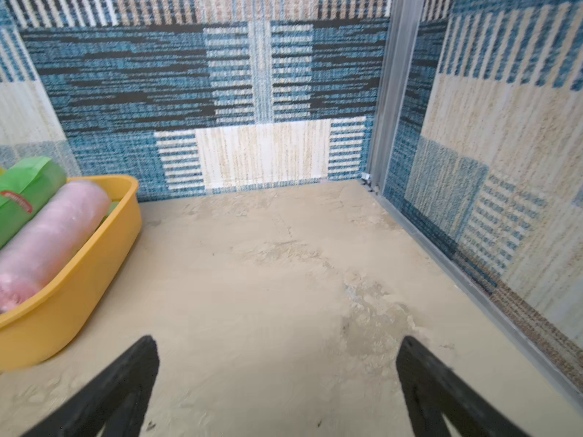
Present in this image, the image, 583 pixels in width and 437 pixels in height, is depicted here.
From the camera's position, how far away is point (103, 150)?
415mm

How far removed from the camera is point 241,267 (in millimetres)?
318

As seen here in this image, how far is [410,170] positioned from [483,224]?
150 millimetres

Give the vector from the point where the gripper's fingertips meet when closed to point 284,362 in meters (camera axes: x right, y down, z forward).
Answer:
(-0.002, 0.072, 0.128)

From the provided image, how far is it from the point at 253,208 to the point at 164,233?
0.14 meters

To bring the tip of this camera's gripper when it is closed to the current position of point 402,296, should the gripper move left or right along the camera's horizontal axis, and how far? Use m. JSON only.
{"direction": "right", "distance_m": 0.129}

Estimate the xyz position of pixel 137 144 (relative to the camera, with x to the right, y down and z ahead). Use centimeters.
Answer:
(-27.7, -12.3, 42.3)

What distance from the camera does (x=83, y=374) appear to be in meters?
0.20

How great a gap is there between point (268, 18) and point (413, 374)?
1.486 ft

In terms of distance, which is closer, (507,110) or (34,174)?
(34,174)

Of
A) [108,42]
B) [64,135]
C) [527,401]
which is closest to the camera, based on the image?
[527,401]

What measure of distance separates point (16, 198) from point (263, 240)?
264mm

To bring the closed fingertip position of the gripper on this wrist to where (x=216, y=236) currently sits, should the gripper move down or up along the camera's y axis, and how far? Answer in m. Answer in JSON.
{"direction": "up", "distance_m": 0.026}

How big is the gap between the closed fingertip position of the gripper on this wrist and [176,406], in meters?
0.16

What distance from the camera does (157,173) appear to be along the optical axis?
1.484ft

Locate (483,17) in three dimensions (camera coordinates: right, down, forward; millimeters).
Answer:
(215, -210, 287)

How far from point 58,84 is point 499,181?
62.0 centimetres

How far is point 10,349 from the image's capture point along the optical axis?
6.90 inches

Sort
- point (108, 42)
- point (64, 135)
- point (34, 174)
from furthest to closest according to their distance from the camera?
point (64, 135), point (108, 42), point (34, 174)

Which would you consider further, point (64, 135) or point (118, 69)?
point (64, 135)

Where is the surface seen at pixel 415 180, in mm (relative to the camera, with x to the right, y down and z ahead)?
(208, -60, 426)

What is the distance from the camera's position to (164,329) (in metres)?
0.24

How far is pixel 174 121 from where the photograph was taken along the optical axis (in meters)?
0.42

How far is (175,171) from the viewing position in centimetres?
45.9

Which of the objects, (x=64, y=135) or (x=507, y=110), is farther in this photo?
(x=64, y=135)

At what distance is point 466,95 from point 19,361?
0.53 metres

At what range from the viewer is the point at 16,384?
0.19m
